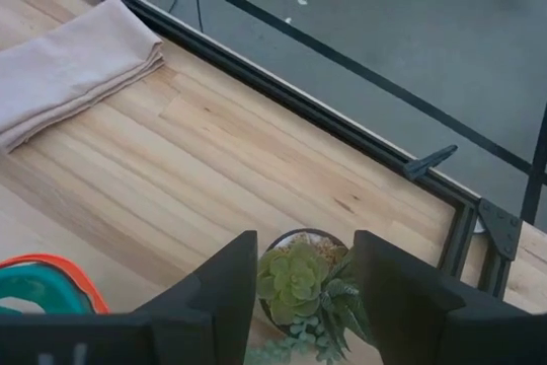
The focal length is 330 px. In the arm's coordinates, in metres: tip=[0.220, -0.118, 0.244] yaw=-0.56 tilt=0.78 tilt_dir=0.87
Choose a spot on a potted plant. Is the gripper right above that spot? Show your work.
Potted plant: pixel (307, 289)
Spot straight below the gripper: (255, 298)
Error right in the picture ≈ 0.040 m
Error up in the picture ≈ 0.002 m
Picture right, in the arm's axes = (cos(yaw), sin(yaw)) = (cos(-0.56), sin(-0.56)) = (0.847, -0.531)
Picture up, in the arm's axes = (-sin(yaw), cos(yaw)) = (0.531, 0.847)
Move = error right · picture right + error up · picture up = 0.040 · (0.847, -0.531) + 0.002 · (0.531, 0.847) = (0.035, -0.020) m
New position = tip + move = (0.220, -0.118) + (0.035, -0.020) = (0.255, -0.138) m
Length of the move = √(0.035² + (-0.020)²) = 0.040 m
Lined up (within 0.02 m)? 0.040 ≥ 0.02, so no
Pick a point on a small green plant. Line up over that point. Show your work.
Small green plant: pixel (294, 269)
Spot straight below the gripper: (255, 298)
Error right in the picture ≈ 0.029 m
Error up in the picture ≈ 0.019 m
Picture right, in the arm's axes = (cos(yaw), sin(yaw)) = (cos(-0.56), sin(-0.56)) = (0.847, -0.531)
Picture up, in the arm's axes = (-sin(yaw), cos(yaw)) = (0.531, 0.847)
Move = error right · picture right + error up · picture up = 0.029 · (0.847, -0.531) + 0.019 · (0.531, 0.847) = (0.035, 0.001) m
New position = tip + move = (0.220, -0.118) + (0.035, 0.001) = (0.255, -0.117) m
Length of the move = √(0.035² + 0.001²) = 0.035 m
Lined up before the move (within 0.02 m)? 0.035 ≥ 0.02, so no
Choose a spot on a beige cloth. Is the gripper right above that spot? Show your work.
Beige cloth: pixel (28, 86)
Spot straight below the gripper: (255, 298)
Error right in the picture ≈ -0.275 m
Error up in the picture ≈ 0.229 m
Picture right, in the arm's axes = (cos(yaw), sin(yaw)) = (cos(-0.56), sin(-0.56)) = (0.847, -0.531)
Picture up, in the arm's axes = (-sin(yaw), cos(yaw)) = (0.531, 0.847)
Move = error right · picture right + error up · picture up = -0.275 · (0.847, -0.531) + 0.229 · (0.531, 0.847) = (-0.111, 0.340) m
New position = tip + move = (0.220, -0.118) + (-0.111, 0.340) = (0.109, 0.222) m
Length of the move = √((-0.111)² + 0.340²) = 0.358 m
Lined up (within 0.02 m)? 0.358 ≥ 0.02, so no
